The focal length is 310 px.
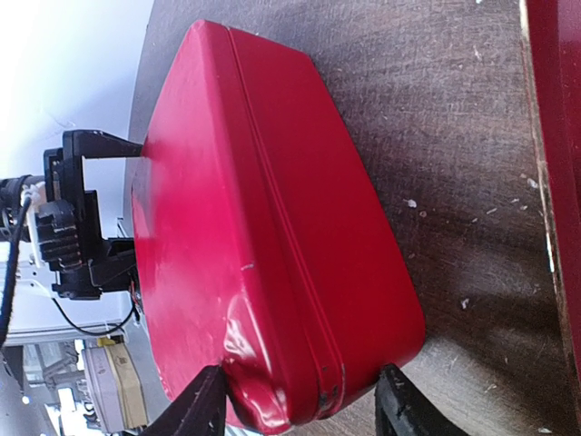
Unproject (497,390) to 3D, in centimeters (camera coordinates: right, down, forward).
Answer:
(7.6, 6.6, 8.6)

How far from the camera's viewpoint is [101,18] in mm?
485

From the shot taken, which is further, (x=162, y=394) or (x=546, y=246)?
(x=162, y=394)

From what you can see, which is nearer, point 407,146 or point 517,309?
point 517,309

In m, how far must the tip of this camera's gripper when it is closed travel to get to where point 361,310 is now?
0.032

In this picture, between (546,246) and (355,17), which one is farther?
(355,17)

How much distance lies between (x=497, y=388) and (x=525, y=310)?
33mm

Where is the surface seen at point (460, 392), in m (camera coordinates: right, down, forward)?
(0.067, 0.071, 0.098)

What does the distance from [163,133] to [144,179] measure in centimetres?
5.8

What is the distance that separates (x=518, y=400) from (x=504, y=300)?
0.134ft

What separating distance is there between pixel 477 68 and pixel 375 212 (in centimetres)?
7.0

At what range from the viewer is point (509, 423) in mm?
79

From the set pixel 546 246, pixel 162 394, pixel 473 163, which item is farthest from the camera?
pixel 162 394

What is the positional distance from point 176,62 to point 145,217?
108mm

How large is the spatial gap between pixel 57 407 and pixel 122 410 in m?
3.385

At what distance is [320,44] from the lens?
15.3cm

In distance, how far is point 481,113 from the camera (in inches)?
3.67

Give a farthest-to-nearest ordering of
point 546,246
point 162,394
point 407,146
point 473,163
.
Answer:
point 162,394
point 407,146
point 473,163
point 546,246

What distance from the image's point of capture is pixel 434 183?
110 mm

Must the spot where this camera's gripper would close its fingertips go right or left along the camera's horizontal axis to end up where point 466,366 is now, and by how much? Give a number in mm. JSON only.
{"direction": "right", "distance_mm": 65}

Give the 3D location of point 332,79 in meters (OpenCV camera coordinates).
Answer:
(0.019, -0.070, 0.148)

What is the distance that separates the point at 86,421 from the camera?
2.210 meters

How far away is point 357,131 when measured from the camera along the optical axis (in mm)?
138

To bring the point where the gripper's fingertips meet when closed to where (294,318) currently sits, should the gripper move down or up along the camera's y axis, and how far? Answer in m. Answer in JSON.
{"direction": "up", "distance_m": 0.027}

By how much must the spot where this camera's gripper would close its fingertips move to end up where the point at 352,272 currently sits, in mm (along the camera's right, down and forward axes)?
(17, -36, 7)

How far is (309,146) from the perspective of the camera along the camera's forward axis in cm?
11.6

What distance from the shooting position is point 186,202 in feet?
0.400
